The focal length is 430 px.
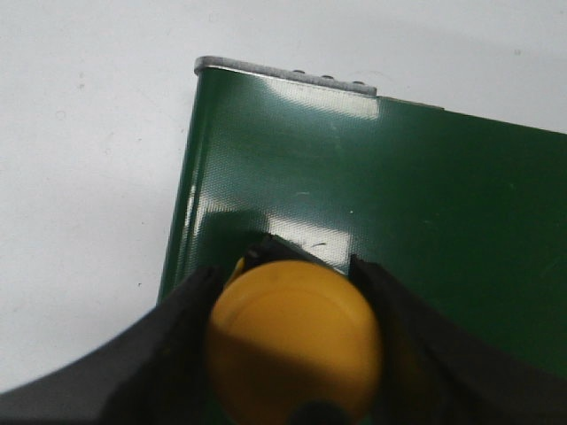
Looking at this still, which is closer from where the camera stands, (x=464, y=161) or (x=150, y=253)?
(x=464, y=161)

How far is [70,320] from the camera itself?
24.1 centimetres

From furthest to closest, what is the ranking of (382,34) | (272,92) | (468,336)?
(382,34) → (272,92) → (468,336)

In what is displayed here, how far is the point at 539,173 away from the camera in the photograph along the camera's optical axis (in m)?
0.201

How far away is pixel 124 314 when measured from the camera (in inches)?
9.59

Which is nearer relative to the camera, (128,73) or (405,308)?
(405,308)

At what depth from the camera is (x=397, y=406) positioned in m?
0.090

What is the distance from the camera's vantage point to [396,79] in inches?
10.70

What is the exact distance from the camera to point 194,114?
0.192 m

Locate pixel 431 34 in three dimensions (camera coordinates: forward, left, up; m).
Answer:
(0.277, -0.093, 0.101)

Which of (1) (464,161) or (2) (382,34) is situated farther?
(2) (382,34)

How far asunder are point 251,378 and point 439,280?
0.408 feet

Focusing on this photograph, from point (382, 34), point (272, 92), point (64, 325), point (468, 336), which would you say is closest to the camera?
point (468, 336)

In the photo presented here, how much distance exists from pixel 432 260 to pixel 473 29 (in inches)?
6.66

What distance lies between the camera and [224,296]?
0.102 metres

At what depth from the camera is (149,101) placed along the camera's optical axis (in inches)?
9.99

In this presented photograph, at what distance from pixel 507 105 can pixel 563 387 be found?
0.819 ft

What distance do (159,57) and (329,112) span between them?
12.1 centimetres

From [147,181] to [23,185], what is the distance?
67 mm

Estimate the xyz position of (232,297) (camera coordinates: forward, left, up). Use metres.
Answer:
(0.101, 0.012, -0.024)

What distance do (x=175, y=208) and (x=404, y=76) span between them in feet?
0.551

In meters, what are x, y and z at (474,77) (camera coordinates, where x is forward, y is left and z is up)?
(0.277, -0.120, 0.073)

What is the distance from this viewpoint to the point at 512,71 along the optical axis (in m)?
0.280
